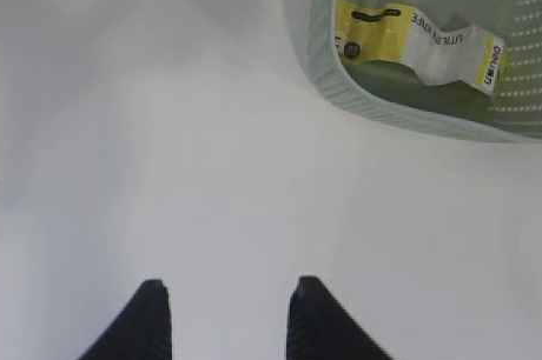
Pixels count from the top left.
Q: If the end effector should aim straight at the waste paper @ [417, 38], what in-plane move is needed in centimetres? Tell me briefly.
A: Move the gripper 12.3 centimeters right and 0.1 centimeters up.
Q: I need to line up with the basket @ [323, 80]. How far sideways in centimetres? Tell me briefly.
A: 5.9 centimeters right, roughly.
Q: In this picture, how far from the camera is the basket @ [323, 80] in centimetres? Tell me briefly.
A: 33.0 centimeters, roughly.
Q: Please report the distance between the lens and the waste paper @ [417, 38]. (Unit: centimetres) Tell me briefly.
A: Maybe 35.8 centimeters.
